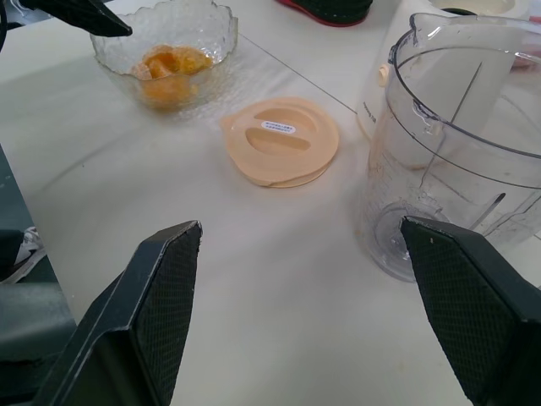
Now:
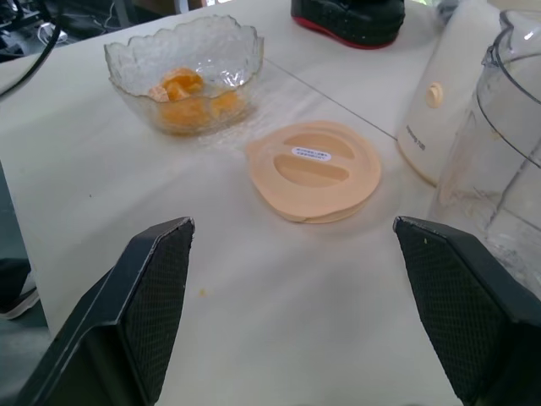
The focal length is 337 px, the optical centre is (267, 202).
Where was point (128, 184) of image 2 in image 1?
[117, 155]
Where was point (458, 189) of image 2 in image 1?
[380, 156]
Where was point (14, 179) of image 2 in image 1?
[12, 151]
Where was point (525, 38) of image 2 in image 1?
[428, 36]
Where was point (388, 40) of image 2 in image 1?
[358, 18]
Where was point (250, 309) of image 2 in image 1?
[224, 257]
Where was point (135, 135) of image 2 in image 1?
[121, 110]
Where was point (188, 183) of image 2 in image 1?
[170, 153]
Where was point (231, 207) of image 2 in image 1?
[208, 174]
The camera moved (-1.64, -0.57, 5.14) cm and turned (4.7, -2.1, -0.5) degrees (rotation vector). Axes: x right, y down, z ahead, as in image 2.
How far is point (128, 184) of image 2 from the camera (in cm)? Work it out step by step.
Same point in image 1: (117, 155)
Lens distortion: small
With the camera's turn undone = (117, 155) rotated by (-4.7, 2.1, 0.5) degrees = (133, 182)
Parallax in x = 133 - 128 = 5 px, too small to triangulate
Depth by eye: about 34.3 cm
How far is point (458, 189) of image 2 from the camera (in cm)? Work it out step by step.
Same point in image 1: (380, 156)
Lens distortion: small
With the camera's turn undone = (380, 156) rotated by (-4.7, 2.1, 0.5) degrees = (393, 185)
Parallax in x = 393 - 458 = -65 px
Pixels from centre = 393 - 267 = 126 px
Depth = (focal length * move right - pixels from centre * move ahead) / parallax = (337 * (-1.64) - 126 * 5.14) / (-65) = (-552.68 - 647.64) / (-65) = -1200.32 / (-65) = 18.5 cm
